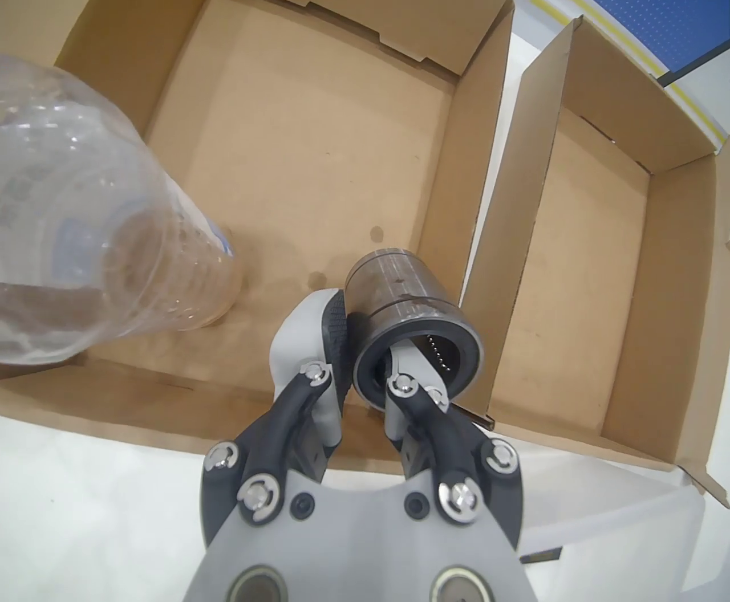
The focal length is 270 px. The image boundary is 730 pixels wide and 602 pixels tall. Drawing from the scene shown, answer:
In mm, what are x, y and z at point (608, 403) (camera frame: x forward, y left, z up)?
(267, -257, -94)

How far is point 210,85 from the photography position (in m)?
0.177

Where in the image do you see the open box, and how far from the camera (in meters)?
(285, 142), 0.190 meters

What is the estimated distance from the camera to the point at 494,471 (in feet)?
0.222

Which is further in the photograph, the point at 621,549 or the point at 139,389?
the point at 621,549

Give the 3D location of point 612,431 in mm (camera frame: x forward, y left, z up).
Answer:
(256, -254, -120)

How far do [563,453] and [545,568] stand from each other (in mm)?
124

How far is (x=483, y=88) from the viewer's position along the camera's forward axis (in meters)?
0.180

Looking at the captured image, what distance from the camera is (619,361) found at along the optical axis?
0.270 metres

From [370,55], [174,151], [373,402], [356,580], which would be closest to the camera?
[356,580]

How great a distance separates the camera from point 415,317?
0.103 metres

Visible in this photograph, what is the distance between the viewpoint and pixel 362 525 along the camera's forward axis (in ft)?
0.183

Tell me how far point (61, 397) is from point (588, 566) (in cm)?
49.1

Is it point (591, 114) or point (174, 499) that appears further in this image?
point (591, 114)

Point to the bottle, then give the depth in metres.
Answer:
(86, 228), 0.047 metres

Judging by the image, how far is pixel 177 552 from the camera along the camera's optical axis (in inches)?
6.80

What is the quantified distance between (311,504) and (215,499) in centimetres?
2.5

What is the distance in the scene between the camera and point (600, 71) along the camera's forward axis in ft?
0.688

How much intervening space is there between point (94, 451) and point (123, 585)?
0.328 feet
